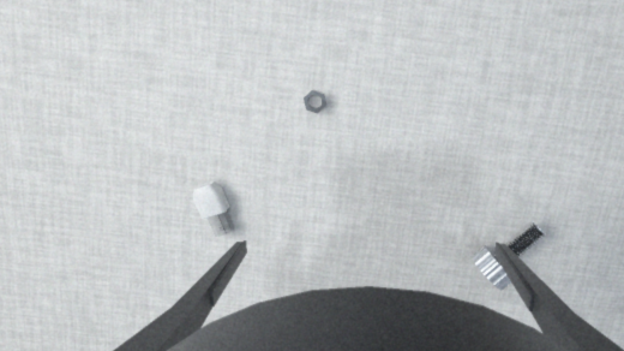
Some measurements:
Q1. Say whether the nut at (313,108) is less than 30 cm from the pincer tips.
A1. Yep.

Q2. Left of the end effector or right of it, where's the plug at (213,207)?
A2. Left.

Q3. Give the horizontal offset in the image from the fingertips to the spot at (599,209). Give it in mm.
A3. Close to 155 mm to the right.

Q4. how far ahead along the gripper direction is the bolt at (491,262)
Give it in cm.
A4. Something like 12.3 cm.

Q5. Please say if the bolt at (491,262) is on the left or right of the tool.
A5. Right for the bolt at (491,262).

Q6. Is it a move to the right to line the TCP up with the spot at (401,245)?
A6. Yep.

